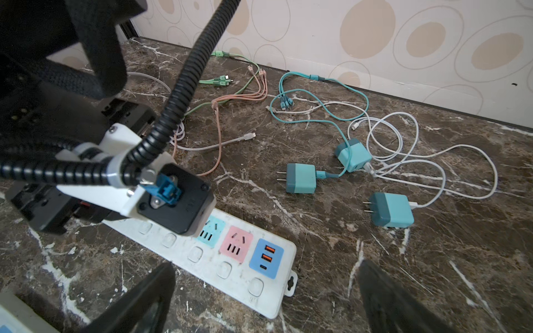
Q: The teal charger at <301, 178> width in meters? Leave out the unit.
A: 0.045
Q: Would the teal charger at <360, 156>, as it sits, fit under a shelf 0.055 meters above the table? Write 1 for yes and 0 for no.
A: 1
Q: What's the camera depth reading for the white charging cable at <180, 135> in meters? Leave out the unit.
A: 0.384
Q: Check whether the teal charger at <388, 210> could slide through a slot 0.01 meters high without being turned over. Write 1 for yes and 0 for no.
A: 0
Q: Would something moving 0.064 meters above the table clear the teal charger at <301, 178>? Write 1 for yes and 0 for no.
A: 1
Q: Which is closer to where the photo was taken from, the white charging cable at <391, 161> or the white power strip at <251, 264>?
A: white power strip
